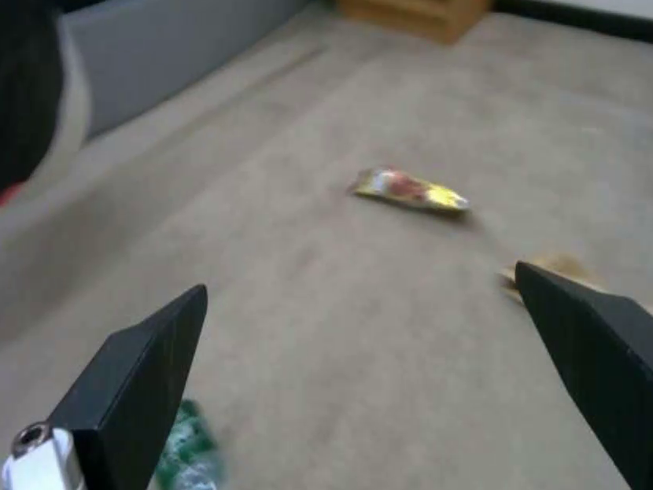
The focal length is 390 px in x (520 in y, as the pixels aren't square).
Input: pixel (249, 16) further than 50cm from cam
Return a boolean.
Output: true
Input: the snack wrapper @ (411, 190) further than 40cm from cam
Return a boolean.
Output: true
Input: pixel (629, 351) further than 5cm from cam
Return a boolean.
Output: true
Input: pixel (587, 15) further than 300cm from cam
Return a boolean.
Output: false
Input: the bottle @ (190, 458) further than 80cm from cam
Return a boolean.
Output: false
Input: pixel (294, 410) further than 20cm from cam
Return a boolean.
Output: true
